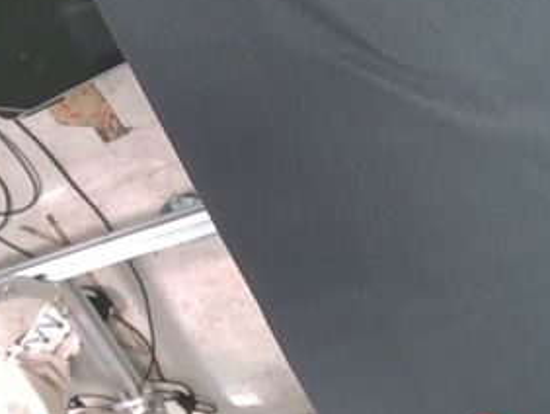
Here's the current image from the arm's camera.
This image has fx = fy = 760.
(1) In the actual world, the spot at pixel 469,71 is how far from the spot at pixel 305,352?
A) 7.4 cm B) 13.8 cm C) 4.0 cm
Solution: B)
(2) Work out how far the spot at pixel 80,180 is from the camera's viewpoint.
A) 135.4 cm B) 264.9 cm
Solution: A)
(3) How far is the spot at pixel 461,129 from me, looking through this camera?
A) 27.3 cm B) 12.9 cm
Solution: A)
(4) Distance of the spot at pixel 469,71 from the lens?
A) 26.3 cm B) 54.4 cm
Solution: A)
